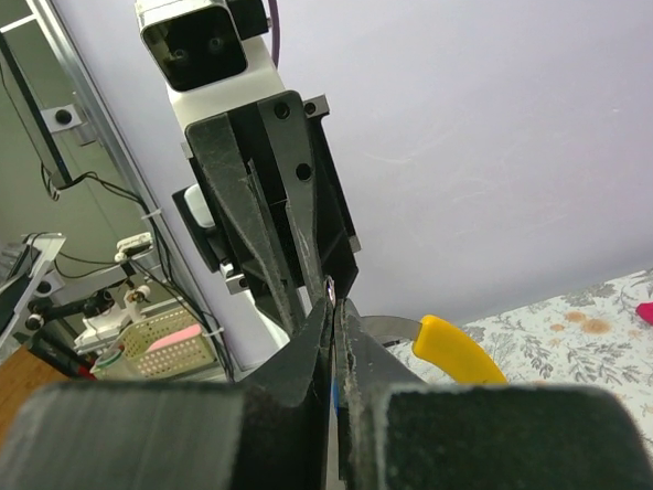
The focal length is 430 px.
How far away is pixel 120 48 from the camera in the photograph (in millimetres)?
710

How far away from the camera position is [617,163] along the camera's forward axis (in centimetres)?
75.1

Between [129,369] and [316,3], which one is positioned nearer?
[316,3]

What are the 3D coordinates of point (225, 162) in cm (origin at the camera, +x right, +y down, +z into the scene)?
(-4.8, -3.9, 20.7)

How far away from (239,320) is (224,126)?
71.3 centimetres

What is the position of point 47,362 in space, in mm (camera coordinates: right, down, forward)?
(-981, 414, 1523)

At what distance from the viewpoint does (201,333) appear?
0.95 metres

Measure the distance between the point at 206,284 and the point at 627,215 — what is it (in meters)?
0.81

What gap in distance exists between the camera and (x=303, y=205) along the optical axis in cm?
19.7

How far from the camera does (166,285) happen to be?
822 mm

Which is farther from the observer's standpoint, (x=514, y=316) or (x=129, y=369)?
(x=129, y=369)

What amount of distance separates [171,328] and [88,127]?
61.8 cm

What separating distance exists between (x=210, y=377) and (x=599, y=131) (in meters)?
0.89

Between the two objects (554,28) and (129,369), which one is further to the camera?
(129,369)

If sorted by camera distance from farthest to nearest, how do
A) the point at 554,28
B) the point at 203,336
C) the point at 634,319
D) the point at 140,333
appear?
1. the point at 140,333
2. the point at 203,336
3. the point at 554,28
4. the point at 634,319

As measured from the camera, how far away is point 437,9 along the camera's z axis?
68.3cm

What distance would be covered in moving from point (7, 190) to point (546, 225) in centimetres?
266.1

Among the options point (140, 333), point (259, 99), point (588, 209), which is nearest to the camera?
point (259, 99)

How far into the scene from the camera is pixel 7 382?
198.8cm

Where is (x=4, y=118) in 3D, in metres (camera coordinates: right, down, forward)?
(-1.647, -0.647, 2.243)

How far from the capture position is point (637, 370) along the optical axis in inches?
21.84

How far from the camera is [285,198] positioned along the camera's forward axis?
0.22 metres

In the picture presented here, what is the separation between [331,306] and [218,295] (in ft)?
2.49
